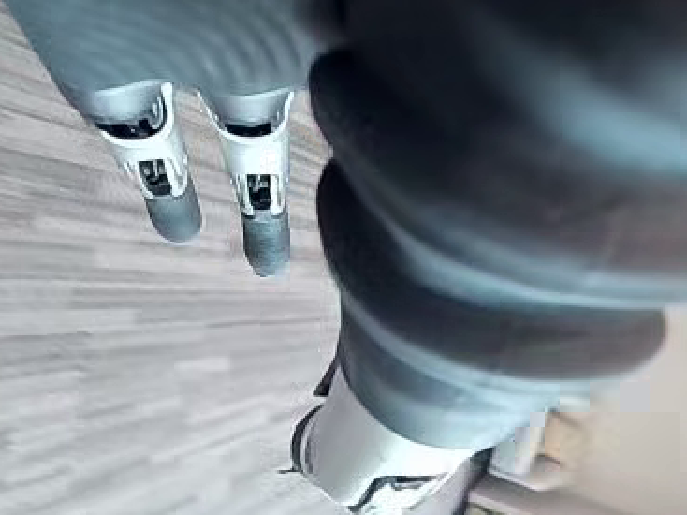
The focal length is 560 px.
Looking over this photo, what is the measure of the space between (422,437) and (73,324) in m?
0.670

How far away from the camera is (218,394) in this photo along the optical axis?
3.186 ft

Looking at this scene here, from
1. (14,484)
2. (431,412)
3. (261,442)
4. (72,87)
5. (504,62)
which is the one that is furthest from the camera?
(261,442)

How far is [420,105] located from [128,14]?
0.160 ft

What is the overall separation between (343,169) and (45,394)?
0.714 metres

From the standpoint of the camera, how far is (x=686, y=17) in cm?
5.4

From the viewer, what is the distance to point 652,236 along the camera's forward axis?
6.5 cm

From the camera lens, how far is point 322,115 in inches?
3.00

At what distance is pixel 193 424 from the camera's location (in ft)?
3.045

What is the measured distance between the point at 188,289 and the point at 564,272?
835 mm

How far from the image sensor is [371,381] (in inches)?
3.39

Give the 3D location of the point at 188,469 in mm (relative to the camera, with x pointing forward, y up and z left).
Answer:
(941, -366, 269)

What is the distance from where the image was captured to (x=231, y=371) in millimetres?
993

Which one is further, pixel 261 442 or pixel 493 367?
pixel 261 442

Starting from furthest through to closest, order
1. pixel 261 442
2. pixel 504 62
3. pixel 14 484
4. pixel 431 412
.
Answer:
1. pixel 261 442
2. pixel 14 484
3. pixel 431 412
4. pixel 504 62

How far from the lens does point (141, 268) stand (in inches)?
30.22

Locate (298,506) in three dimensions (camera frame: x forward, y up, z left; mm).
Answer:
(1364, -628, 113)

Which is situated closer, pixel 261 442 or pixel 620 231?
pixel 620 231

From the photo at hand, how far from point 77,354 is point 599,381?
734 millimetres

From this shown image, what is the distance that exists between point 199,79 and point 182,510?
1.003 m

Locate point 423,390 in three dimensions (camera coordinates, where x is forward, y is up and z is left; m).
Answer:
(0.077, -0.019, -0.011)

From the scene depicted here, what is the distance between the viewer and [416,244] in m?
0.068

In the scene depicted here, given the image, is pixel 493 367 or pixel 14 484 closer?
pixel 493 367
